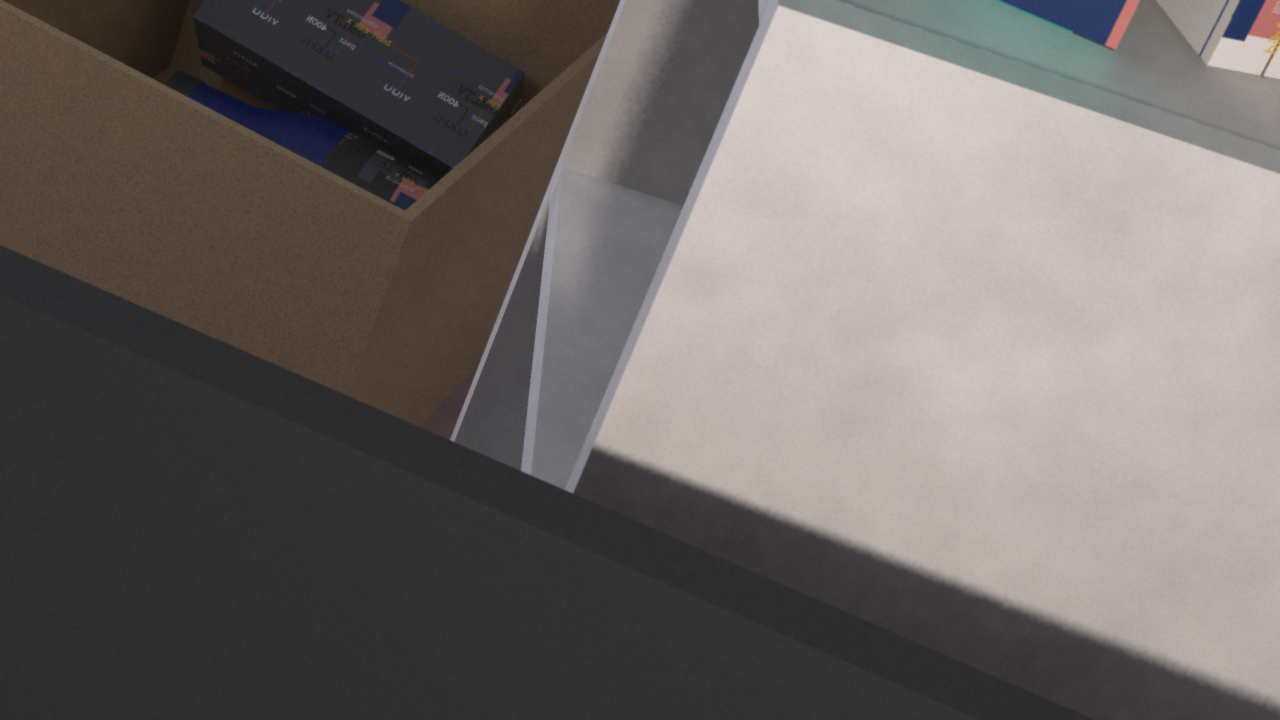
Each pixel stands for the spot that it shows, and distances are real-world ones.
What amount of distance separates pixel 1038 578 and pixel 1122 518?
1.17 inches

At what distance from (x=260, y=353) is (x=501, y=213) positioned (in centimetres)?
18.3

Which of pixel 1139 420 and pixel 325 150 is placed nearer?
pixel 1139 420

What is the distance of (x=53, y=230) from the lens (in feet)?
4.86

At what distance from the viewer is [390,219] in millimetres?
1408

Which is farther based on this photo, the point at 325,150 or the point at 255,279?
the point at 325,150

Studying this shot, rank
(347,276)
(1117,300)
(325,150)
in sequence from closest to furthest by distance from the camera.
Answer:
1. (1117,300)
2. (347,276)
3. (325,150)

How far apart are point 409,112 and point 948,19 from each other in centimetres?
104.4

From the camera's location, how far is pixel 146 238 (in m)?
1.46

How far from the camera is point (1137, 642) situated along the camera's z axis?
32.11 inches

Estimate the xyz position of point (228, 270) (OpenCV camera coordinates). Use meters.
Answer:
(-0.206, -0.045, 1.454)

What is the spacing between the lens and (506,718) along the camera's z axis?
0.74 meters

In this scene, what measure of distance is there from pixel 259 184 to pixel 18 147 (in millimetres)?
135

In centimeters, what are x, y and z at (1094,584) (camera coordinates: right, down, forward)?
(12.6, 6.2, 80.5)

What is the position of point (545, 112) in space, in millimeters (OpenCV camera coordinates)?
(-51, -133, 1566)

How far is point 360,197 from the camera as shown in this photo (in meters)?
1.41

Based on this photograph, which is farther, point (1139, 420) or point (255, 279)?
point (255, 279)

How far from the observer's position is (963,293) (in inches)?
29.75

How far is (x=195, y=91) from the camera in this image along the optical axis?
5.867ft

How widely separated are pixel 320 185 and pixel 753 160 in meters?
0.70

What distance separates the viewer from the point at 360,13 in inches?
70.21

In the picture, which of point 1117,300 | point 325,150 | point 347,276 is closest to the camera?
point 1117,300

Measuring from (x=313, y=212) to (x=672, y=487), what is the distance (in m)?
0.66
